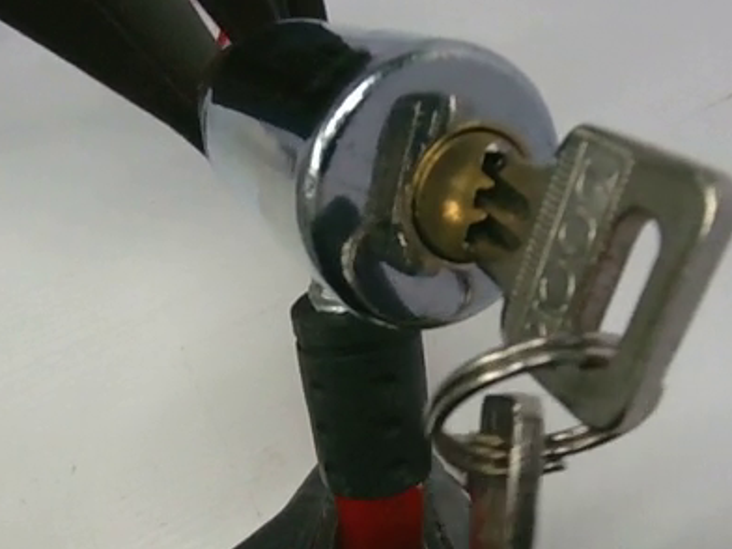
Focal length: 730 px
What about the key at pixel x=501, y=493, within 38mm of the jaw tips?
No

